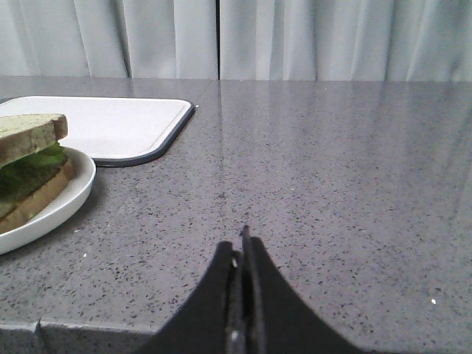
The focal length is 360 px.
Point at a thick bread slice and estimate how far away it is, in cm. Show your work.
Position in the image: (43, 195)
Opposite edges: (32, 193), (44, 207)
Span in pixels = √((44 − 32)² + (207 − 193)²) = 18 px
Physical span ≈ 1.6 cm
Depth = focal length × physical span ÷ span in pixels = 360 × 1.6 ÷ 18 = 32.0 cm
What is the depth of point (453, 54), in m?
0.695
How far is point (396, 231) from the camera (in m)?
0.277
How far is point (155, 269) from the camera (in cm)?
24.2
